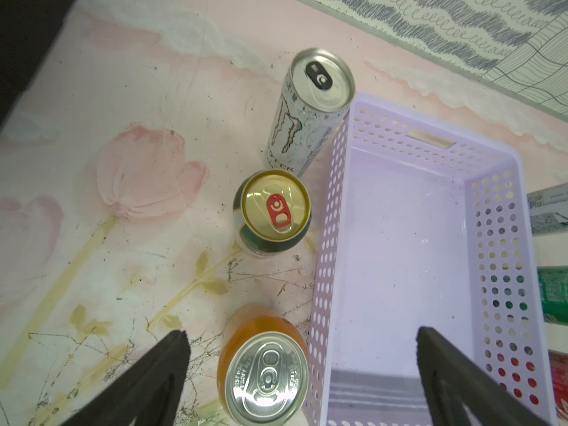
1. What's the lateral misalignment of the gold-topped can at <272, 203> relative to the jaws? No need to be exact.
Roughly 2cm left for the gold-topped can at <272, 203>.
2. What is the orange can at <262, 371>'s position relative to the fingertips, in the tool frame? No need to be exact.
3cm left, 7cm down and 3cm forward, gripper frame.
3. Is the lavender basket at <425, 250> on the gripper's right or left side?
Right, as far as I can tell.
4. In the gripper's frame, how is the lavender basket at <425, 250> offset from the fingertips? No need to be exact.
It's 18cm right, 12cm down and 22cm forward.
